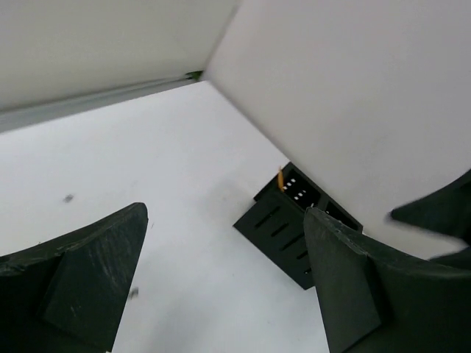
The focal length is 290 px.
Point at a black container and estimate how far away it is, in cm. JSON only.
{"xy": [272, 223], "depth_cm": 50.7}
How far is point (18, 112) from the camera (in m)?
0.468
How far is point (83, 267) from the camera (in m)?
0.090
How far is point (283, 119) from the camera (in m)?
0.782
